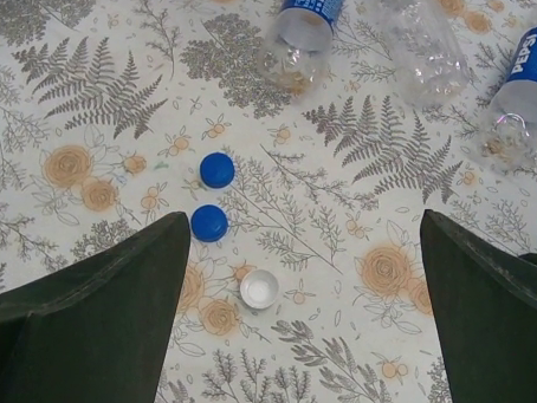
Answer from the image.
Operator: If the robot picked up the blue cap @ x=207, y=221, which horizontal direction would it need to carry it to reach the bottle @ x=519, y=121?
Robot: right
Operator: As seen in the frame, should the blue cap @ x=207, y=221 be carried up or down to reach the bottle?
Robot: up
